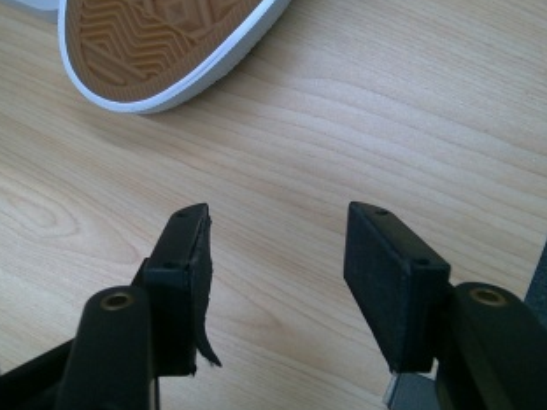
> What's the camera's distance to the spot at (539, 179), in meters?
0.20 m
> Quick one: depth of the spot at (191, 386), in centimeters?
19 cm
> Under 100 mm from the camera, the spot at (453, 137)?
no
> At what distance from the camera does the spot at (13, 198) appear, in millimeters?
197 mm
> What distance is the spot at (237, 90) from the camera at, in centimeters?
20 cm
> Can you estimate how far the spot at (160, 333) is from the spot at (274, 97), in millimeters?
155 mm
